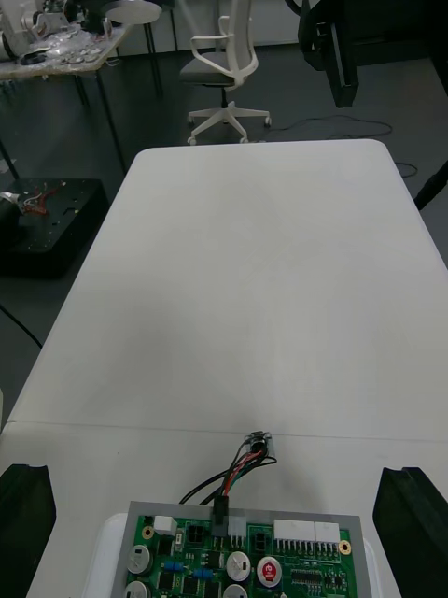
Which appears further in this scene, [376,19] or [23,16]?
[23,16]

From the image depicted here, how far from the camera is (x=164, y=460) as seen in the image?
0.481 metres

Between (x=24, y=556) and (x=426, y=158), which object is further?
(x=426, y=158)

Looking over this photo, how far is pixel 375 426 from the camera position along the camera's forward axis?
0.489 metres

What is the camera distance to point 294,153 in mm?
1016

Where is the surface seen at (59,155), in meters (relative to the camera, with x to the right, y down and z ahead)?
(-1.218, -1.103, 2.781)

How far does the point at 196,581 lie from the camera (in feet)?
0.893

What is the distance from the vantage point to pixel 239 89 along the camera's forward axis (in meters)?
3.538

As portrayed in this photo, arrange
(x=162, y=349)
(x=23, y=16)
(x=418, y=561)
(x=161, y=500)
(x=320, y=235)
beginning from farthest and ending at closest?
(x=23, y=16) → (x=320, y=235) → (x=162, y=349) → (x=161, y=500) → (x=418, y=561)

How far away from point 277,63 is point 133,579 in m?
4.715

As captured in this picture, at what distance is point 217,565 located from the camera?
27.5cm

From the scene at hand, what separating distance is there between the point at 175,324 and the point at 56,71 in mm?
2033

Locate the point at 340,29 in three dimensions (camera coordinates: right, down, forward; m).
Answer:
(0.085, -0.190, 0.255)

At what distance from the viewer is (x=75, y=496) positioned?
458 mm

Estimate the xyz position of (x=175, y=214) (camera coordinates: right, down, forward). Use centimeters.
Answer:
(-10.4, -20.2, 86.8)

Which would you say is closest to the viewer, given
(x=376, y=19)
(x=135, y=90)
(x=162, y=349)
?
(x=376, y=19)

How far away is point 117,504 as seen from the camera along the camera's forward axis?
44.8 cm

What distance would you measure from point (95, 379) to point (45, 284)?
1507 mm

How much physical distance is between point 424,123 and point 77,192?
255.1cm

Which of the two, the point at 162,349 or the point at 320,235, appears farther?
the point at 320,235

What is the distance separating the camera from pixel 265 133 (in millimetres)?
2850

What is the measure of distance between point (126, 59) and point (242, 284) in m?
4.760

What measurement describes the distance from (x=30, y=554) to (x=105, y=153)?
117.55 inches
